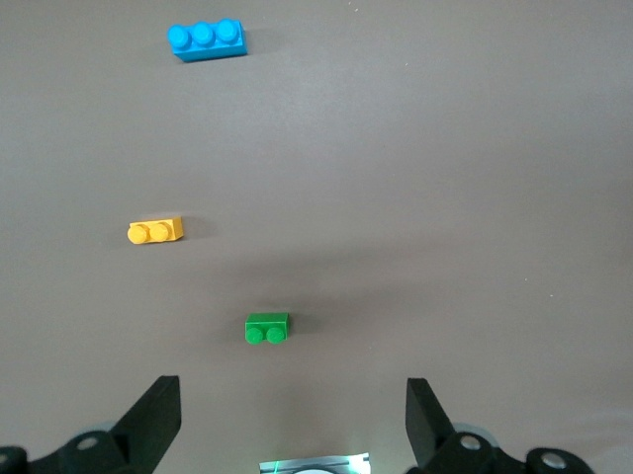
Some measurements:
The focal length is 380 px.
(1) Using top-left origin pixel coordinates, which of the yellow block at (165, 229) or the green two-stud brick at (269, 326) has the maximum vertical coordinate?
Solution: the green two-stud brick
(2) If the yellow block at (165, 229) slid steadily rightward across the picture while the green two-stud brick at (269, 326) stayed put, would their side-to-side gap shrink at first?
Solution: yes
(3) Which way would a fan aimed from the green two-stud brick at (269, 326) at the yellow block at (165, 229) push the air, right or left as seen by the camera?
Solution: left
